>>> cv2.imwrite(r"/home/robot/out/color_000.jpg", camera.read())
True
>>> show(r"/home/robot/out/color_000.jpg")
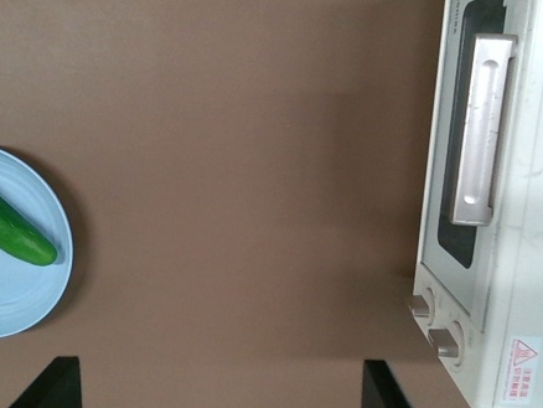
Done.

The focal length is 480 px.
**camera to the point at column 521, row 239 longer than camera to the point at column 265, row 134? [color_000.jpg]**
no

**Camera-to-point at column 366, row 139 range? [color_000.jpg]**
Approximately 20.5 inches.

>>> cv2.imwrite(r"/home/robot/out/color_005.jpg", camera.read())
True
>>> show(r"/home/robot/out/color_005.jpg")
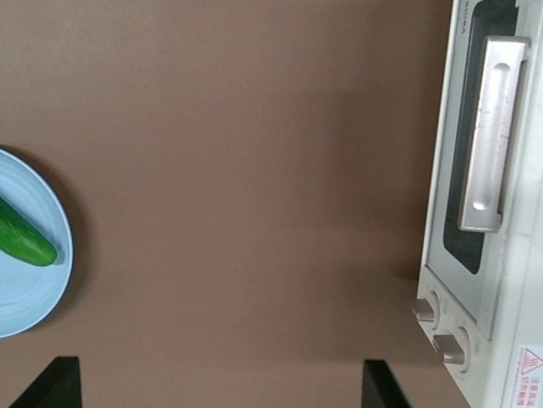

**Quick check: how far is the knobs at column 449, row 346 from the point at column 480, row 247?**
About 3.5 inches.

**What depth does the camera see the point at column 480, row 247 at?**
Approximately 14.8 inches.

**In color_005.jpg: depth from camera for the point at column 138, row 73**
Depth: 19.4 inches.

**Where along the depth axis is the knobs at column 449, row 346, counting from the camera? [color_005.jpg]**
It's roughly 15.7 inches from the lens.

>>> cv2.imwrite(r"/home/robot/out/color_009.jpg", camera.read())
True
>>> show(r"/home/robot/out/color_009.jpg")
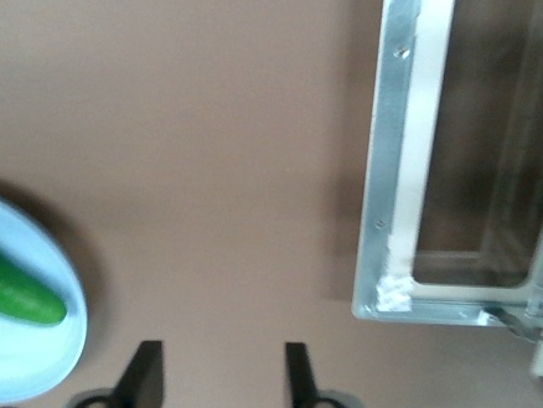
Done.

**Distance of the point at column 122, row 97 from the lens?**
The point at column 122, row 97 sits about 13.6 inches away.

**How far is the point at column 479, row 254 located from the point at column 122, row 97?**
Around 12.2 inches, point to point.

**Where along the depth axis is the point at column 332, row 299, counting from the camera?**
Maybe 16.4 inches.

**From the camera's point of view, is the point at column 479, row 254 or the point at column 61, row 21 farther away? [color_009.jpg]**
The more distant is the point at column 479, row 254.

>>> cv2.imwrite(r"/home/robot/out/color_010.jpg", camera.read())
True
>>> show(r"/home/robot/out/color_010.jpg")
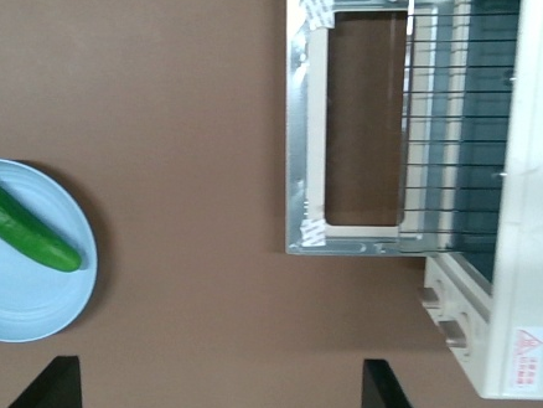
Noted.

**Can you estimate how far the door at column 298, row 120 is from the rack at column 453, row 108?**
Close to 6.1 inches.

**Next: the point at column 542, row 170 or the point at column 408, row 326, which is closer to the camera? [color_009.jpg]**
I'd say the point at column 542, row 170.

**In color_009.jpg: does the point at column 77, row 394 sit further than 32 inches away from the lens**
no

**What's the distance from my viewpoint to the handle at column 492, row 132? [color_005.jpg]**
The handle at column 492, row 132 sits about 12.7 inches away.

